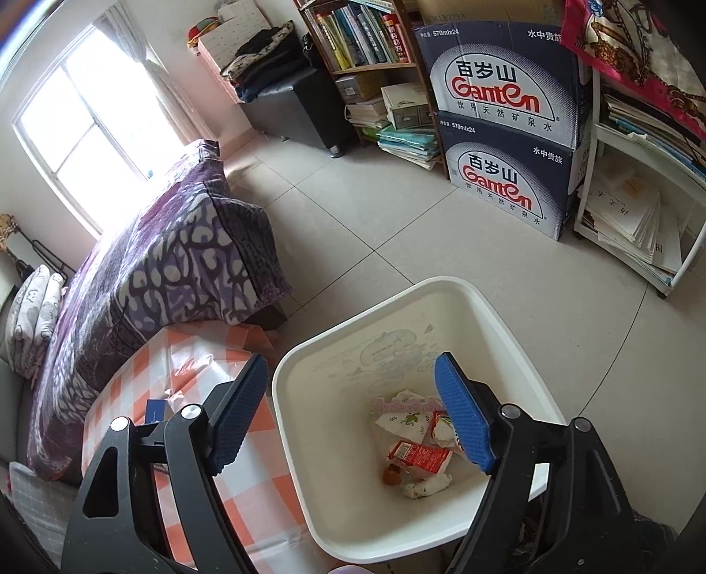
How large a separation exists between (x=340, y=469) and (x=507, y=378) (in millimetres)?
206

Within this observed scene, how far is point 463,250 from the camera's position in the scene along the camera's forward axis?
22.99 inches

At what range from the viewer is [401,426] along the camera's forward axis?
0.392m

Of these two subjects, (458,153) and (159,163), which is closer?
(458,153)

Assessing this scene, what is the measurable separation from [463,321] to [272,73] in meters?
1.632

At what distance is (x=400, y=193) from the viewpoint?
0.781 m

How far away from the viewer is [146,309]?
16.04 inches

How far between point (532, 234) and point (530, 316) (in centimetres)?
22.0

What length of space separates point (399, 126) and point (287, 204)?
1.718 ft

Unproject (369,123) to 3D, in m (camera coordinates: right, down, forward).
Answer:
(0.058, -0.584, 0.839)

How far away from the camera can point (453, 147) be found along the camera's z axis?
596 mm

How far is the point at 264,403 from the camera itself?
11.24 inches

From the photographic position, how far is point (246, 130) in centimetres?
193.0

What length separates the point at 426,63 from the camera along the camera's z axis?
449 mm

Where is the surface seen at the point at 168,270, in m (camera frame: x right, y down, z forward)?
(-0.330, -0.033, 0.404)

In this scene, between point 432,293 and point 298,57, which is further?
point 298,57

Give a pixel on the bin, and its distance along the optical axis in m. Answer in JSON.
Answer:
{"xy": [318, 486], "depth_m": 0.202}

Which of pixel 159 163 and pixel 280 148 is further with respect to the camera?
pixel 159 163
